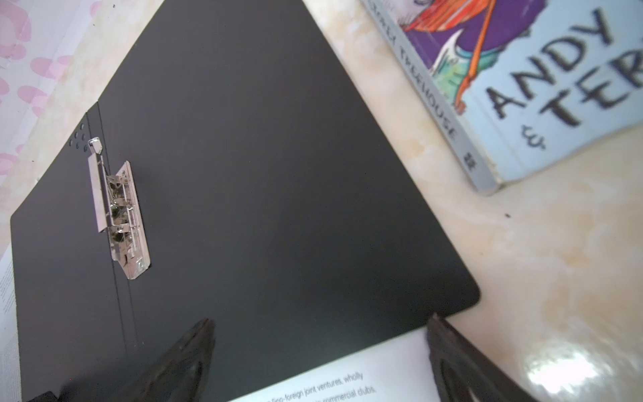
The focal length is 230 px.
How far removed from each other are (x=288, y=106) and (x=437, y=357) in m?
0.136

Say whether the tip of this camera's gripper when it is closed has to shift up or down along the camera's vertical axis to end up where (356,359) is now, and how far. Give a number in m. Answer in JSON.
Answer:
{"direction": "down", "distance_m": 0.021}

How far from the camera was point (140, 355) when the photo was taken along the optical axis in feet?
0.585

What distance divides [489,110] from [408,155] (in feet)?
0.114

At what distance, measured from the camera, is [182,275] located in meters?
0.164

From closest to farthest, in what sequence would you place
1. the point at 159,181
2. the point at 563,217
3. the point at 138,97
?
the point at 563,217, the point at 159,181, the point at 138,97

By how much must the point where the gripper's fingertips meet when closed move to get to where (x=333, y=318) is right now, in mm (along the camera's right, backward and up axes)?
(8, -19, -4)

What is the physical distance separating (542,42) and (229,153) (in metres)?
0.157

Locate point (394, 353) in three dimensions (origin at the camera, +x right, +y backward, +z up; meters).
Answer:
(0.034, -0.102, -0.064)

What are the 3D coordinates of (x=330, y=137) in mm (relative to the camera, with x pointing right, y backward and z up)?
(6, -122, 32)

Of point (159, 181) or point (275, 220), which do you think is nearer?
point (275, 220)

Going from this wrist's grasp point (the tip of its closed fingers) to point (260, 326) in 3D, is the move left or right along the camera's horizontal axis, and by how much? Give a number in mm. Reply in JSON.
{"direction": "left", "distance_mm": 33}

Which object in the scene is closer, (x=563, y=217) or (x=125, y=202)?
(x=563, y=217)

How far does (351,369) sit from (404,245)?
6.3 centimetres

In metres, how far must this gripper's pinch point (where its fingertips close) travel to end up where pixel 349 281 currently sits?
0.027

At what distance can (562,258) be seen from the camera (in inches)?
3.19

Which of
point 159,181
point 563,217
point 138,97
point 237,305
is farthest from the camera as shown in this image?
point 138,97

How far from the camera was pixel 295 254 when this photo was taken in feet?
0.411

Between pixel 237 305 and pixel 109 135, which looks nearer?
pixel 237 305

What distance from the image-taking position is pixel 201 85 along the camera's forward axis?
0.573ft

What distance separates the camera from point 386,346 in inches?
4.06

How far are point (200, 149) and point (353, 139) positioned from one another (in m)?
0.118

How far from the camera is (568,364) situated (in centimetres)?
7.8

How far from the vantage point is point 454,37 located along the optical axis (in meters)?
0.083

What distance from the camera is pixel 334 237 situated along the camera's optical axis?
0.382 ft

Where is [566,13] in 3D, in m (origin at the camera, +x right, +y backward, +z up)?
(0.075, -0.068, 0.054)

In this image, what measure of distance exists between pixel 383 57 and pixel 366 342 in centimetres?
13.2
